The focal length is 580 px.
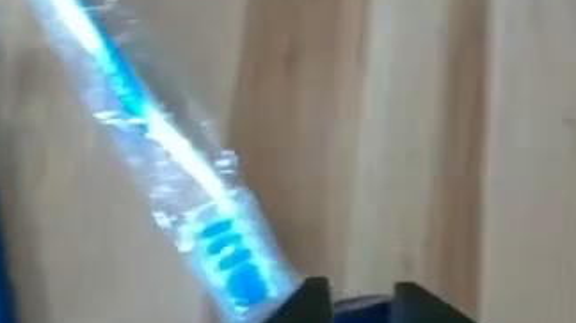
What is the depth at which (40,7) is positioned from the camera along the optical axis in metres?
0.206

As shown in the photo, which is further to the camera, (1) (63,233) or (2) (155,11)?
(2) (155,11)

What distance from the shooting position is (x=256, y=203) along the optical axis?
18.5 cm

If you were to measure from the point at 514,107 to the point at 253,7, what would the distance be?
0.098 meters

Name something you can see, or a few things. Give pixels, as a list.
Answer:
- clear-wrapped toothbrush [120, 142]

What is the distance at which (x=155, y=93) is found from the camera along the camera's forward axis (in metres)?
0.197

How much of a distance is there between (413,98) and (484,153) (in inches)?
1.21

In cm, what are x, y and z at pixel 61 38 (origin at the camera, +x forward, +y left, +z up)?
(20.3, 7.7, 4.2)

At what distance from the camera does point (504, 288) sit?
181 millimetres

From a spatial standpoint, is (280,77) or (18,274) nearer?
(18,274)

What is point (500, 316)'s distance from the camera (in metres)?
0.178

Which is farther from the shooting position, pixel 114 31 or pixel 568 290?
pixel 114 31

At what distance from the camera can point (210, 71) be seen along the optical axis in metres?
0.201

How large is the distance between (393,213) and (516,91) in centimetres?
6.4

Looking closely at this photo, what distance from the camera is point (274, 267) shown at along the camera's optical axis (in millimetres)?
171

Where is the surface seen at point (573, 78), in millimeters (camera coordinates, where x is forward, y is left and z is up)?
(204, -102, 29)

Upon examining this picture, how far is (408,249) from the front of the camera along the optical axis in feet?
0.603

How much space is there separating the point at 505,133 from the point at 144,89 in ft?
0.402
